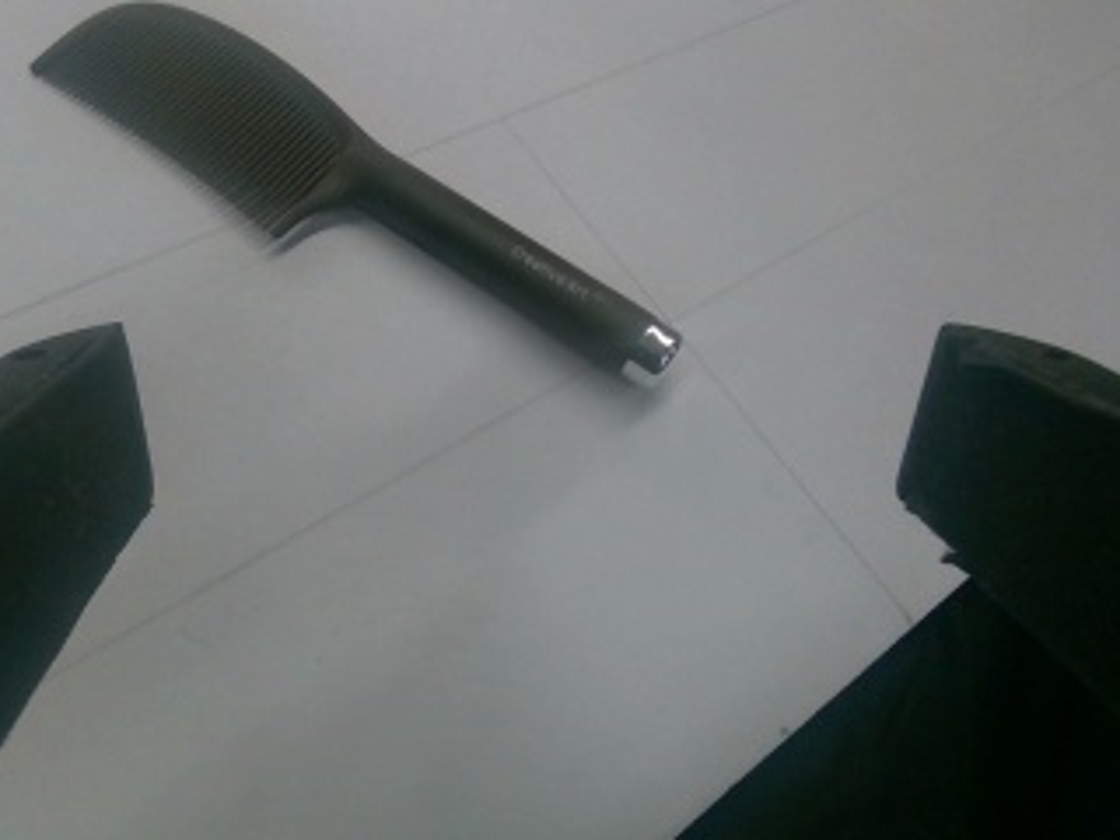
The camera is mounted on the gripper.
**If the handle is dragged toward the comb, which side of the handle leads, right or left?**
left

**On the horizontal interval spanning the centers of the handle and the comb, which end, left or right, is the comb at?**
left

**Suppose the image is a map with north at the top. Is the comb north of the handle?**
yes

